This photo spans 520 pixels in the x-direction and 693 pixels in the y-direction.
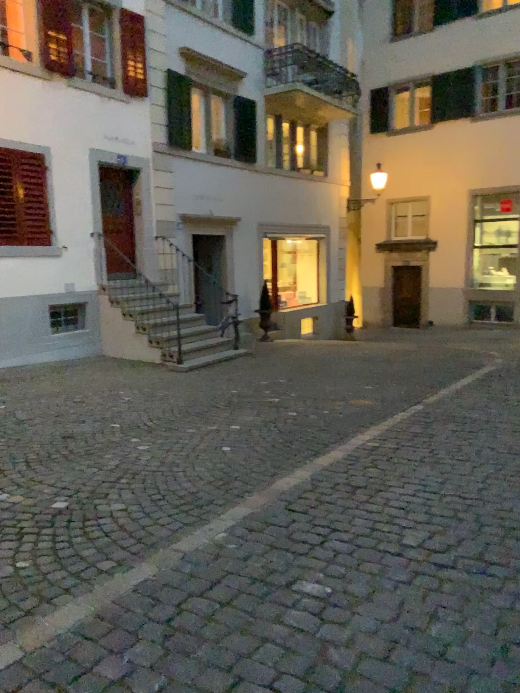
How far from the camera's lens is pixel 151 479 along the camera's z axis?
4.11 meters

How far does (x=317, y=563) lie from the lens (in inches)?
113

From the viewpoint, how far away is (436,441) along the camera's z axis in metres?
4.98

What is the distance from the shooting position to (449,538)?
10.2ft

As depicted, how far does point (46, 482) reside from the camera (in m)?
3.98

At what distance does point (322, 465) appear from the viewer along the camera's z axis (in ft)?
14.5

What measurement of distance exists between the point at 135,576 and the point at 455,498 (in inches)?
82.2

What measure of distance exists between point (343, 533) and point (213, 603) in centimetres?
98

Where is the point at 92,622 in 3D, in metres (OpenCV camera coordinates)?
(-0.69, 1.18, 2.37)

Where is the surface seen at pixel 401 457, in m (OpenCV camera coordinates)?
(1.14, 0.95, 4.57)

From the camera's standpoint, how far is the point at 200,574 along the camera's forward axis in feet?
9.06

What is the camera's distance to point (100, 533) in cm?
320

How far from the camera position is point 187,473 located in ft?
13.9

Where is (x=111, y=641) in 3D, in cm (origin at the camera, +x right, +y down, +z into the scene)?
(-58, 119, 224)

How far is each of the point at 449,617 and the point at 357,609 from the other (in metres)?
0.38
